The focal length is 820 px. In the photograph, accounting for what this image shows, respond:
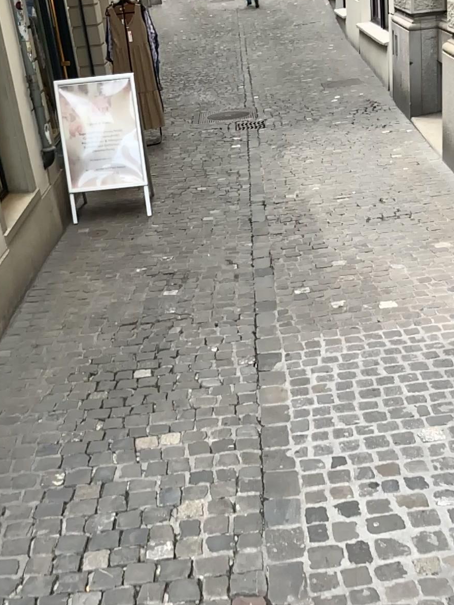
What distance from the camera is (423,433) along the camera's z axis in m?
3.14

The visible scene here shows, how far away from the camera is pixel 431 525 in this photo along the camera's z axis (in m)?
2.59

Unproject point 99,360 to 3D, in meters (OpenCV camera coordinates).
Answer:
(-0.65, 0.29, 4.18)

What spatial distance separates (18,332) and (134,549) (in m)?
2.26

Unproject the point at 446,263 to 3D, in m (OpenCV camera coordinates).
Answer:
(1.32, -0.23, 4.91)

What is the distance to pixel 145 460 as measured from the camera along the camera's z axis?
319 cm

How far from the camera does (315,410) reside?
3.43 metres

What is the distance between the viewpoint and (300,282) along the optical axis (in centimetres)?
488

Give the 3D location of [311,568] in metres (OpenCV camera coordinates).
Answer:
(0.26, 0.82, 2.47)

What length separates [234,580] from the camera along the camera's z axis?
2465 mm

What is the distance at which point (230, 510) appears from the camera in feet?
9.23

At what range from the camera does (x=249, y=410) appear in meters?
3.50

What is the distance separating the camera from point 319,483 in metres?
2.90
